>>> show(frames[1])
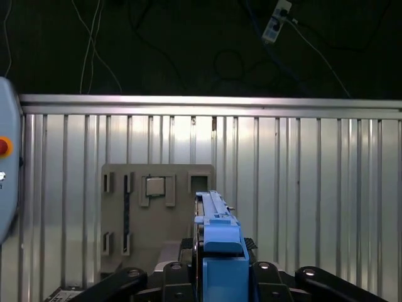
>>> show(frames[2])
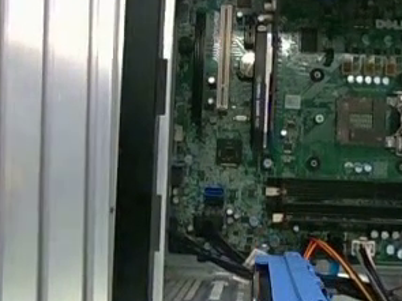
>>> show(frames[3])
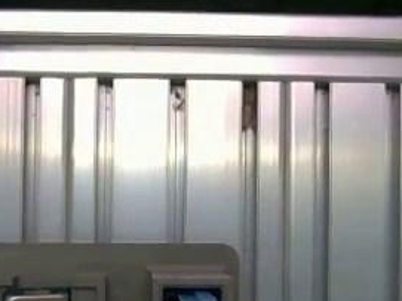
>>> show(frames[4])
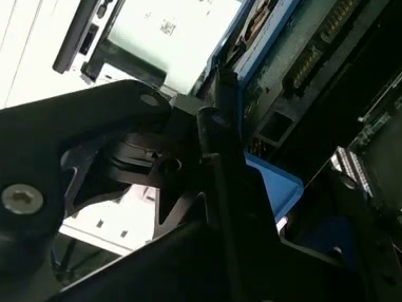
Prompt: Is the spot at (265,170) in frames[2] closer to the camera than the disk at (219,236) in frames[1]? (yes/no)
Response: No

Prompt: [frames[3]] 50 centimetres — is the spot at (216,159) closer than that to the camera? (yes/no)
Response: Yes

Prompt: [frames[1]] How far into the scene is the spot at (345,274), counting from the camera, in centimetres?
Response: 47

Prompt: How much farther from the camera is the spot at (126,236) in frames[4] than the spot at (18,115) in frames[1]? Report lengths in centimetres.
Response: 24

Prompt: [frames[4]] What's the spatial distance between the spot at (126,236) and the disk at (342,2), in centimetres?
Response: 62

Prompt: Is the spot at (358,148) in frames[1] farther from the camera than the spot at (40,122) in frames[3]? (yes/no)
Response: Yes

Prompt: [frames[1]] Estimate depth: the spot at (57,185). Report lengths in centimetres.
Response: 46

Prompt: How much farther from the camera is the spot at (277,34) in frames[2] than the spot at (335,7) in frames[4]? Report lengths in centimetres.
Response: 35

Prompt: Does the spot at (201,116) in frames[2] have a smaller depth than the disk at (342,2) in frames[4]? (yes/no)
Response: No

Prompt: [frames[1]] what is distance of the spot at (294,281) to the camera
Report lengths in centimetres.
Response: 11

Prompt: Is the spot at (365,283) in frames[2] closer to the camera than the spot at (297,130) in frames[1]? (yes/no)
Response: Yes

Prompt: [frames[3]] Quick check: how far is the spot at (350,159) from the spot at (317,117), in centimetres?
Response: 3

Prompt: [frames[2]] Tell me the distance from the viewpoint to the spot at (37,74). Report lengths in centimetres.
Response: 49

